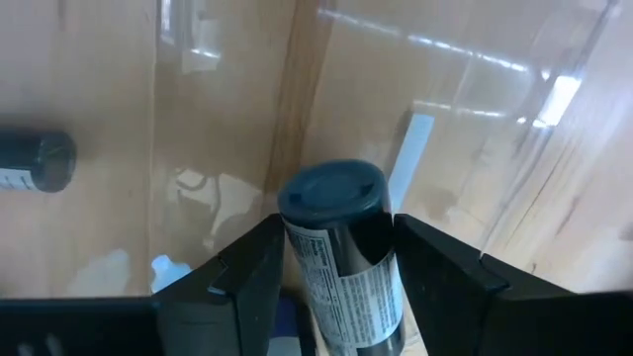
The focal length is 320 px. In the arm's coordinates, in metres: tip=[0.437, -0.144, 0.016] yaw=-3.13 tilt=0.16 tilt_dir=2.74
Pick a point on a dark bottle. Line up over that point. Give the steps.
Dark bottle: pixel (331, 193)
Spot straight below the gripper: (346, 232)
Gap right in the picture ~ -0.007 m
Gap up in the picture ~ 0.017 m
Picture right, in the arm's axes = (cos(yaw), sin(yaw)) = (cos(-3.13), sin(-3.13)) = (-1.000, -0.012)
Picture up, in the arm's axes = (-sin(yaw), cos(yaw)) = (0.012, -1.000)
Move = gap right * picture right + gap up * picture up = -0.007 * (-1.000, -0.012) + 0.017 * (0.012, -1.000) = (0.007, -0.017) m
New position = tip + move = (0.437, -0.144) + (0.007, -0.017) = (0.444, -0.161) m
Distance to move = sqrt(0.007**2 + (-0.017)**2) = 0.018 m
Already lined up (within 0.02 m)? 0.018 < 0.02, so yes
